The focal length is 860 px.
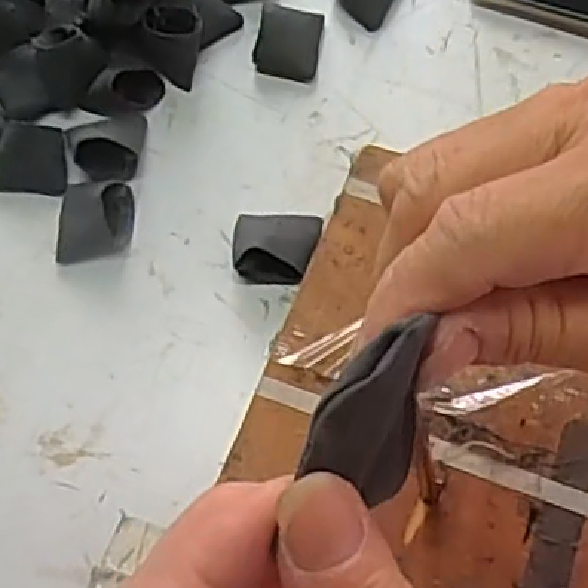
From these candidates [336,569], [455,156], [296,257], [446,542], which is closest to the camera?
[336,569]

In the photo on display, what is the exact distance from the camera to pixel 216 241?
17.60 inches

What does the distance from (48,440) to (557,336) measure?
0.305 m

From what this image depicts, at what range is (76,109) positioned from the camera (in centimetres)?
48.5

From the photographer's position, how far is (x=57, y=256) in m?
0.454

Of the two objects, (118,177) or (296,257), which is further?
(118,177)

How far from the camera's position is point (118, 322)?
43.9 centimetres

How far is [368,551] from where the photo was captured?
0.501ft

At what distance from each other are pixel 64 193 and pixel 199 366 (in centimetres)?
12.3

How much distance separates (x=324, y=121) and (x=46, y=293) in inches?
6.64

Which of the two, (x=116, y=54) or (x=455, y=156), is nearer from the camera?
(x=455, y=156)

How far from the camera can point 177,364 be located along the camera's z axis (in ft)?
1.404

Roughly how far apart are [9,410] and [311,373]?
0.145 meters

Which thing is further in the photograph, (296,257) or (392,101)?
(392,101)

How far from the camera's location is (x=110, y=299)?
444mm

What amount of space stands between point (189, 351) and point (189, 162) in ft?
0.343

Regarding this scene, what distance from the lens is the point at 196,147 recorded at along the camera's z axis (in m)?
0.469

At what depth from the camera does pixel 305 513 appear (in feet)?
0.490

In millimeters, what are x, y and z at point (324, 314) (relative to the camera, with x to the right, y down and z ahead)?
(15, 9, 413)

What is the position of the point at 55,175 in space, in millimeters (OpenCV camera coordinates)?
(-125, -63, 468)

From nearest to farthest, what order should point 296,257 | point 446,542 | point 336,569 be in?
point 336,569 → point 446,542 → point 296,257

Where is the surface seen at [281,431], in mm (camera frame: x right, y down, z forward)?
(-5, 61, 397)

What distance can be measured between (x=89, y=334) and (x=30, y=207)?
0.083 metres
